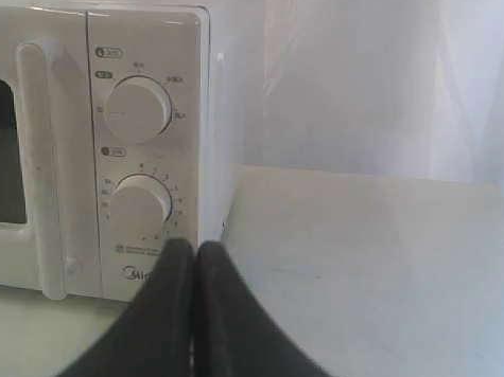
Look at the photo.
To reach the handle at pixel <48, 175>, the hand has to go left.
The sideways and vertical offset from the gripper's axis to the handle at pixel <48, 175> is 10 centimeters to the left and 8 centimeters down.
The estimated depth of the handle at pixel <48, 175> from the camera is 38 centimeters.
